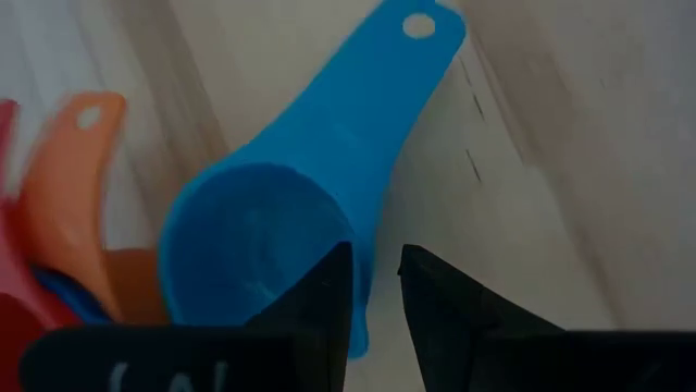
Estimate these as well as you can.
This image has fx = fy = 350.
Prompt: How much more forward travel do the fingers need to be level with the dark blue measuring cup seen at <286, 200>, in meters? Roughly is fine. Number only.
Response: 0.03

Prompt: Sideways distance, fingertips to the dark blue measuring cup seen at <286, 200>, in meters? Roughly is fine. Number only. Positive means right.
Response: -0.03

